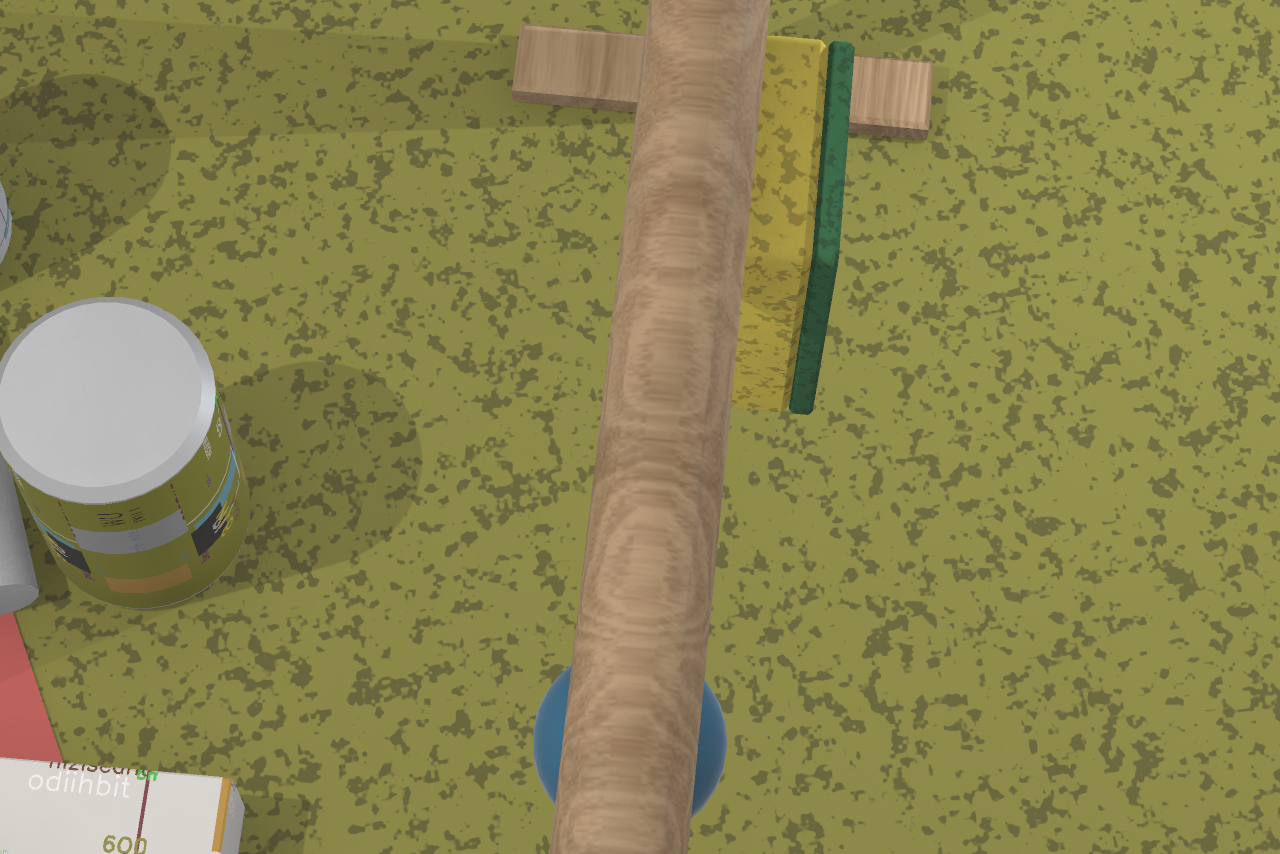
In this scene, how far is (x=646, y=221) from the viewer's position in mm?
618

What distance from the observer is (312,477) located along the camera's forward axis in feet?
3.406

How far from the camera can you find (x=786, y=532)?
3.386ft

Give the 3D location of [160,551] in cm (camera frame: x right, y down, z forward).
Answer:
(-16.3, 4.2, 96.8)

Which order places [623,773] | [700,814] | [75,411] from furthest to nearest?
[700,814] → [75,411] → [623,773]

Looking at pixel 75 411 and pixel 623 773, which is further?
pixel 75 411

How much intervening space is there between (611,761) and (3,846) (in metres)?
0.432

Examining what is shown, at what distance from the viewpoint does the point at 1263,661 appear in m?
1.015

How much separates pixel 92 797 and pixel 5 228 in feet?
0.761

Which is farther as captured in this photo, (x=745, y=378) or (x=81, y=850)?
(x=81, y=850)

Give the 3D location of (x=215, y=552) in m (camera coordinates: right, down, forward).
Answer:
(-0.149, 0.044, 0.999)

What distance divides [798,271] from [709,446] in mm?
64

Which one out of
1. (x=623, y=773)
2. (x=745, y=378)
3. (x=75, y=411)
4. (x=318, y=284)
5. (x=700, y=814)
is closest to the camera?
(x=623, y=773)

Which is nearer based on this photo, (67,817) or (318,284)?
(67,817)

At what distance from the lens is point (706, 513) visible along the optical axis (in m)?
0.595

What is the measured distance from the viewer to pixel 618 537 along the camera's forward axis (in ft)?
1.930

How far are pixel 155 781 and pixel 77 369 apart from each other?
0.140m

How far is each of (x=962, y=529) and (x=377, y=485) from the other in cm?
21.3

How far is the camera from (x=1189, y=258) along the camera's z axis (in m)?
1.078

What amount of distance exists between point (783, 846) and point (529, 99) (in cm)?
30.7

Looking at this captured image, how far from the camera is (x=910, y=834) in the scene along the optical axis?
0.989 meters

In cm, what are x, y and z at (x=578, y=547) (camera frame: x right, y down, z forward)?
(-2.2, 4.3, 102.9)

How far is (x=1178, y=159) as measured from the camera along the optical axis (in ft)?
3.590
